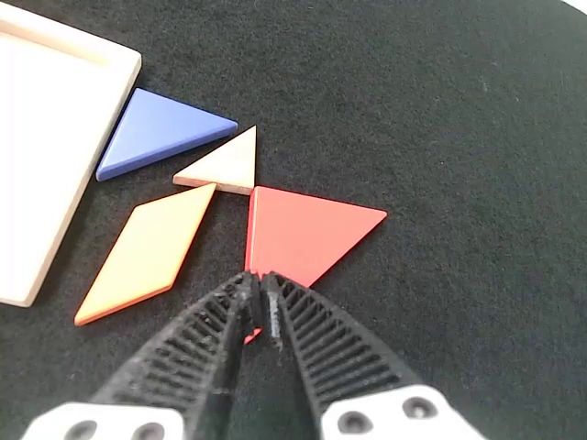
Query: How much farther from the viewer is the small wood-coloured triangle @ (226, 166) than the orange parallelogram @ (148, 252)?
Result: 2.6 cm.
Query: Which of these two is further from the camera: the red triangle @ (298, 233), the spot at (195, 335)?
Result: The red triangle @ (298, 233).
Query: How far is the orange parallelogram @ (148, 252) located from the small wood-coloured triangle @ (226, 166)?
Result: 5.1 cm.
